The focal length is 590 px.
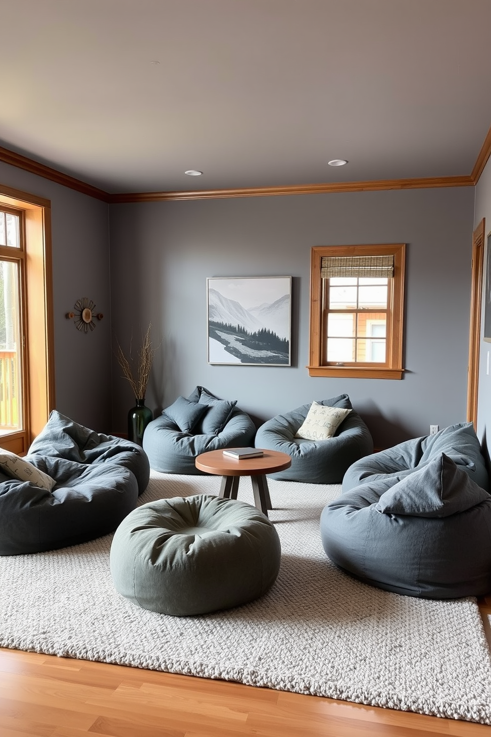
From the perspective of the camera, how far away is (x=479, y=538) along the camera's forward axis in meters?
2.86

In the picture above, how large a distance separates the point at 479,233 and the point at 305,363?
2101 millimetres

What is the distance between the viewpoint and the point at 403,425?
19.3ft

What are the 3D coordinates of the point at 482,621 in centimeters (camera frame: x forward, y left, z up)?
(269, -109, -116)

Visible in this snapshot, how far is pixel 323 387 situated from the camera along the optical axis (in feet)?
19.9

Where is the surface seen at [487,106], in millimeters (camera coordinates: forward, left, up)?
(3678, -1520, 1648)

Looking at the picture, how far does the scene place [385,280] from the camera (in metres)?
5.87

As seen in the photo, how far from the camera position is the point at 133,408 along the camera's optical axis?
6.30 meters

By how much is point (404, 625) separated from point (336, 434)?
289 cm

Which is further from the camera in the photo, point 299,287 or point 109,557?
point 299,287

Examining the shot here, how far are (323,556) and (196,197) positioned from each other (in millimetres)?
4181

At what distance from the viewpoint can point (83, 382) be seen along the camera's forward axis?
608 cm

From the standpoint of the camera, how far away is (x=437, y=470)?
9.45 ft

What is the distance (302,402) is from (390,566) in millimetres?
3310

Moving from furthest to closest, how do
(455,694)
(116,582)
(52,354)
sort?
(52,354)
(116,582)
(455,694)

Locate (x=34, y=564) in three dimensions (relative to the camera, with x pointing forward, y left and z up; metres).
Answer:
(3.25, 1.17, -1.09)

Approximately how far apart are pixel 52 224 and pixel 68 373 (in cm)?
144

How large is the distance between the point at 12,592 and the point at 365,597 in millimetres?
1755

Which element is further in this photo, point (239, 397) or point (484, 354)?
point (239, 397)

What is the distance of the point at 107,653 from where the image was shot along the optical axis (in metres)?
2.41

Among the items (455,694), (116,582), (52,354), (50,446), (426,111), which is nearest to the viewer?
(455,694)

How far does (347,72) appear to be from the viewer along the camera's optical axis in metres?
3.24
